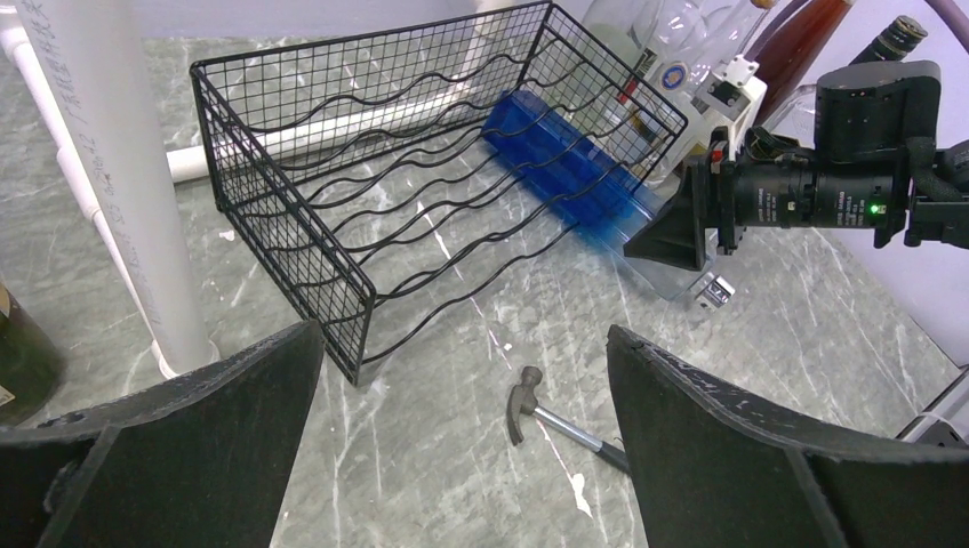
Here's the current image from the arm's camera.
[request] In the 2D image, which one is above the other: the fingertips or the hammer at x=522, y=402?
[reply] the fingertips
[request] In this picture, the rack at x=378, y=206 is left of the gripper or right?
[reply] left
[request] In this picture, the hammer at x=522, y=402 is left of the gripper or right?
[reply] right
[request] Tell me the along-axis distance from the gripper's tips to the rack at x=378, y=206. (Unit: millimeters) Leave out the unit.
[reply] 278
